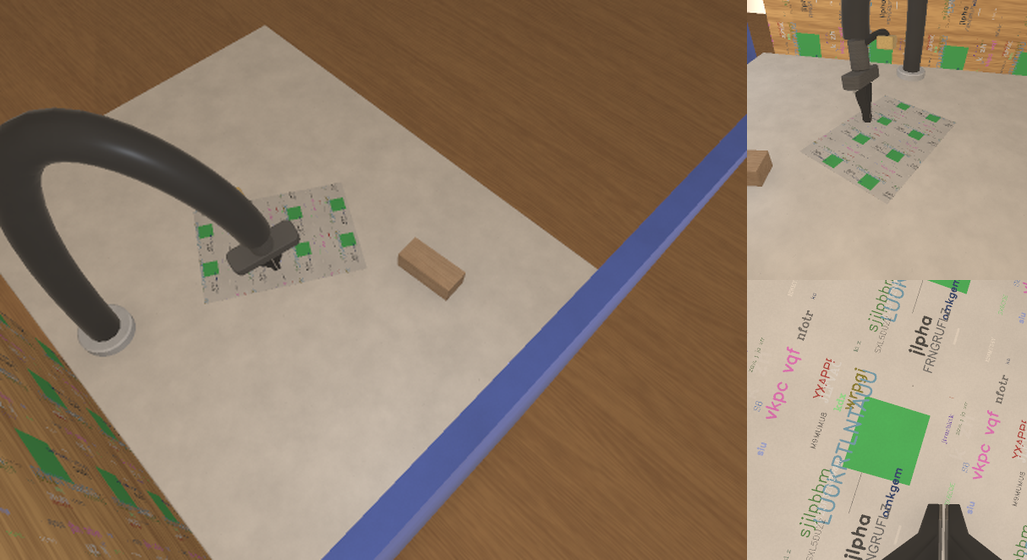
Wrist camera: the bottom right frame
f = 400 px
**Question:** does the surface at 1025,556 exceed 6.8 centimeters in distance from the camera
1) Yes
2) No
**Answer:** 1

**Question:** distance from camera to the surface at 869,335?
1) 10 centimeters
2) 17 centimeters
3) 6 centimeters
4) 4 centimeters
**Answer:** 2

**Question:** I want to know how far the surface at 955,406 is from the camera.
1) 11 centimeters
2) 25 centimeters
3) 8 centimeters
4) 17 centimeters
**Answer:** 4

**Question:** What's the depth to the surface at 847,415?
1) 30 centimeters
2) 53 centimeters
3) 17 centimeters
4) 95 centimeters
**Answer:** 3

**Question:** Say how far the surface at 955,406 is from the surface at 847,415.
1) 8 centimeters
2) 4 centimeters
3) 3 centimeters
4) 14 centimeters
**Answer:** 2

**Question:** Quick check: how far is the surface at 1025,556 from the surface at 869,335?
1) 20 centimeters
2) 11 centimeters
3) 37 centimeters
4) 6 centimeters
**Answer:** 2

